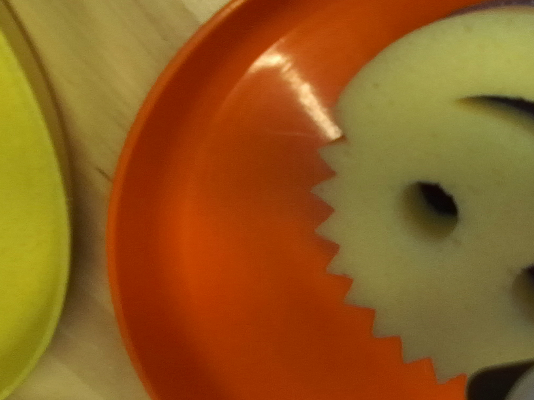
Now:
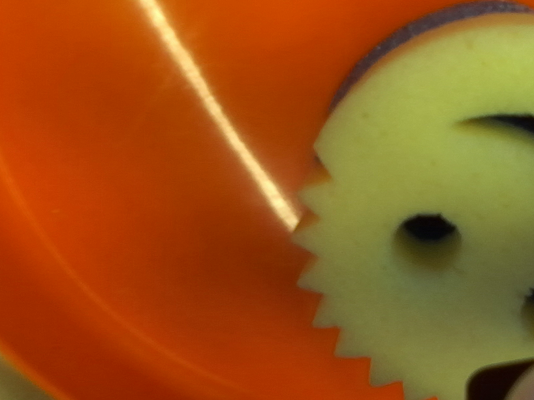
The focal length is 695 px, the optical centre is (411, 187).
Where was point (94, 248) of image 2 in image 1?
[270, 383]
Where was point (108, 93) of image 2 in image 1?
[282, 277]
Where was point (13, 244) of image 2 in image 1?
[213, 383]
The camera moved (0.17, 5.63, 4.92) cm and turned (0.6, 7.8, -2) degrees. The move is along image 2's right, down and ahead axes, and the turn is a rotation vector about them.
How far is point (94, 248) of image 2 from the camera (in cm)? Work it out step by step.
In image 1: (270, 383)
Lens distortion: small
Corrected for the turn = (270, 383) rotated by (-0.6, -7.8, 2) degrees = (160, 392)
Shift in y = 392 − 248 = 144 px
Pixels from centre = 392 − 187 = 205 px
Depth = (focal length × move down − pixels from centre × move ahead) ÷ shift = (695 × 5.63 − 205 × 4.92) ÷ 144 = (3912.85 − 1008.6) ÷ 144 = 2904.25 ÷ 144 = 20.2 cm
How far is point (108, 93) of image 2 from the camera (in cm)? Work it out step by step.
In image 1: (282, 277)
Lens distortion: small
Corrected for the turn = (282, 277) rotated by (-0.6, -7.8, 2) degrees = (177, 281)
Shift in y = 281 − 93 = 188 px
Pixels from centre = 281 − 187 = 94 px
Depth = (focal length × move down − pixels from centre × move ahead) ÷ shift = (695 × 5.63 − 94 × 4.92) ÷ 188 = (3912.85 − 462.48) ÷ 188 = 3450.37 ÷ 188 = 18.4 cm
